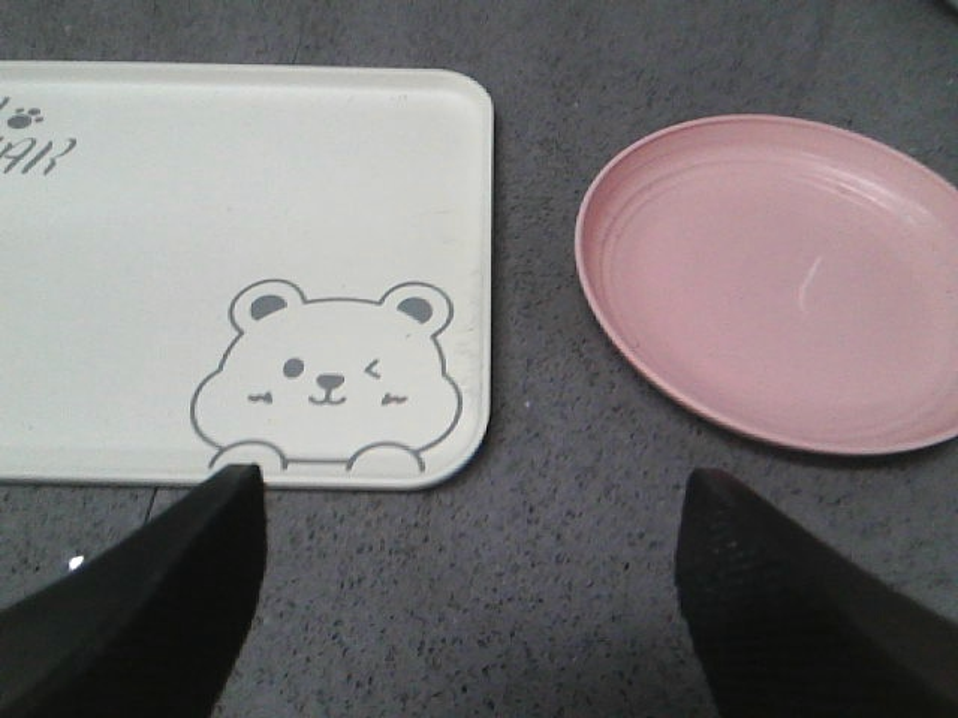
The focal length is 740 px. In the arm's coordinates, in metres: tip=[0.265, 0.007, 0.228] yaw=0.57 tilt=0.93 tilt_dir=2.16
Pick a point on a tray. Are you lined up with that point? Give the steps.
Tray: pixel (244, 268)
Where the gripper would land if it went straight down: (481, 675)
Offset right in the image ≈ -0.116 m
Offset up in the image ≈ 0.182 m
Image right, in the arm's axes = (cos(yaw), sin(yaw)) = (cos(0.57), sin(0.57)) = (0.842, 0.540)
Image up, in the arm's axes = (-sin(yaw), cos(yaw)) = (-0.540, 0.842)
Move = offset right · image right + offset up · image up = -0.116 · (0.842, 0.540) + 0.182 · (-0.540, 0.842) = (-0.196, 0.091) m
New position = tip + move = (0.265, 0.007) + (-0.196, 0.091) = (0.069, 0.098) m
Length of the move = √((-0.196)² + 0.091²) = 0.216 m
Lined up (within 0.02 m)? 0.216 ≥ 0.02, so no
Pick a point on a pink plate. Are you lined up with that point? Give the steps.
Pink plate: pixel (767, 261)
Where the gripper would land if it went straight down: (481, 675)
Offset right in the image ≈ 0.139 m
Offset up in the image ≈ 0.187 m
Image right, in the arm's axes = (cos(yaw), sin(yaw)) = (cos(0.57), sin(0.57)) = (0.842, 0.540)
Image up, in the arm's axes = (-sin(yaw), cos(yaw)) = (-0.540, 0.842)
Move = offset right · image right + offset up · image up = 0.139 · (0.842, 0.540) + 0.187 · (-0.540, 0.842) = (0.016, 0.233) m
New position = tip + move = (0.265, 0.007) + (0.016, 0.233) = (0.281, 0.240) m
Length of the move = √(0.016² + 0.233²) = 0.234 m
Lined up (within 0.02 m)? 0.234 ≥ 0.02, so no
